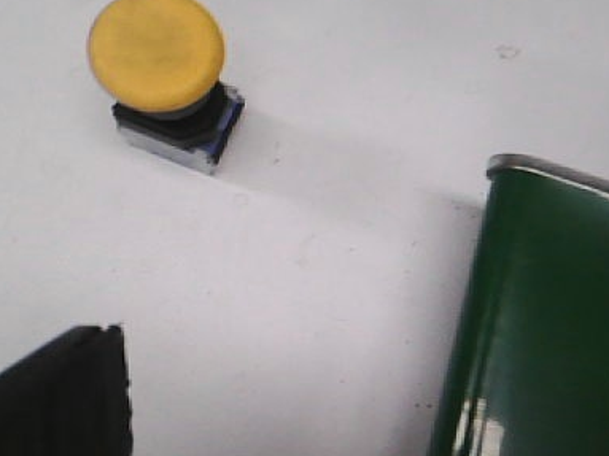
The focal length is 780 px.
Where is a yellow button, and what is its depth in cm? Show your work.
Pixel: (155, 48)
Edge pixels: (110, 3), (202, 96)
Apparent size = √((202 - 110)² + (96 - 3)²) = 131 px
Physical size ≈ 3.8 cm
Distance = focal length × physical size / apparent size = 780 × 3.8 / 131 = 22.6 cm
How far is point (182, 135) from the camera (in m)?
0.264
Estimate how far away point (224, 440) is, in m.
0.270
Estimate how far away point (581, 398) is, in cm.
22.3
